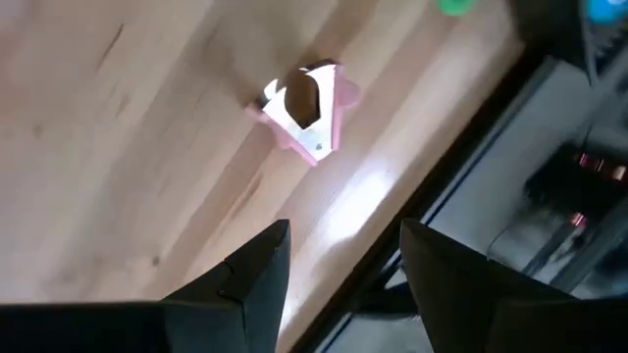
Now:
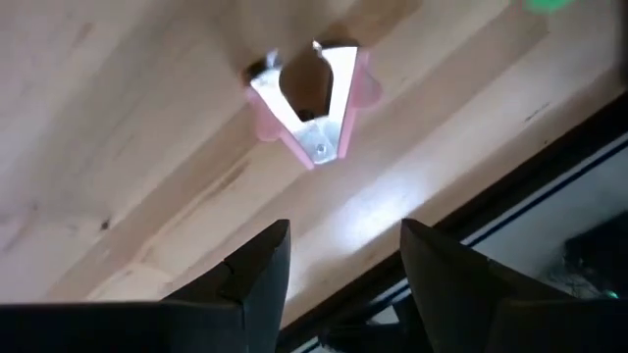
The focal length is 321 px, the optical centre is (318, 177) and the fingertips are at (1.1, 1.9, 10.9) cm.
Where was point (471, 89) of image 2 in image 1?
[415, 73]
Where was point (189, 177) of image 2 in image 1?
[218, 200]
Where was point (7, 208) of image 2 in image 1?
[75, 267]
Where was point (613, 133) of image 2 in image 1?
[527, 79]
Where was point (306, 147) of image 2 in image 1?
[309, 149]
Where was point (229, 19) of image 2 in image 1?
[231, 66]
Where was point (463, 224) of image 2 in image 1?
[436, 184]
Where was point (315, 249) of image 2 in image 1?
[325, 240]
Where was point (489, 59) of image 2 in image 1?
[421, 49]
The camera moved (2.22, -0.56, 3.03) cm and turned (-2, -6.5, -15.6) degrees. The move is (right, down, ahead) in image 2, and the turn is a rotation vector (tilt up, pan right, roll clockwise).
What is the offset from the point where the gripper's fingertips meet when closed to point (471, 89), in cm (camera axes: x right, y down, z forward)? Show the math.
Same point in image 1: (415, 73)
Lens distortion: small
Without the rotation = (415, 73) rotated by (2, 6.5, 15.6) degrees = (485, 92)
Parallax in x = 485 - 471 = 14 px
Pixels from centre = 485 - 318 = 167 px
Depth = (focal length * move right - pixels from centre * move ahead) / parallax = (321 * 2.22 - 167 * 3.03) / 14 = (712.62 - 506.01) / 14 = 206.61 / 14 = 14.8 cm
Right of the camera = (x - centre x) * depth / focal length = (471 - 318) * 14.8 / 321 = 7.1 cm
Down from the camera = (y - centre y) * depth / focal length = (89 - 177) * 14.8 / 321 = -4.1 cm
From the fingertips = (right, down, depth) - fingertips = (7.1, -4.1, 14.8) - (1.1, 1.9, 10.9) = (6.0, -6.0, 3.9) cm
Between the fingers? no
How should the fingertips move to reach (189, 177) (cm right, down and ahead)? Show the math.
Same point in image 1: (218, 200)
Lens distortion: small
Without the rotation = (218, 200) rotated by (2, 6.5, 15.6) degrees = (255, 166)
Parallax in x = 255 - 189 = 66 px
Pixels from centre = 255 - 318 = -63 px
Depth = (focal length * move right - pixels from centre * move ahead) / parallax = (321 * 2.22 - (-63) * 3.03) / 66 = (712.62 - (-190.89)) / 66 = 903.51 / 66 = 13.7 cm
Right of the camera = (x - centre x) * depth / focal length = (189 - 318) * 13.7 / 321 = -5.5 cm
Down from the camera = (y - centre y) * depth / focal length = (177 - 177) * 13.7 / 321 = 0.0 cm
From the fingertips = (right, down, depth) - fingertips = (-5.5, 0.0, 13.7) - (1.1, 1.9, 10.9) = (-6.6, -1.9, 2.8) cm
Between the fingers? no
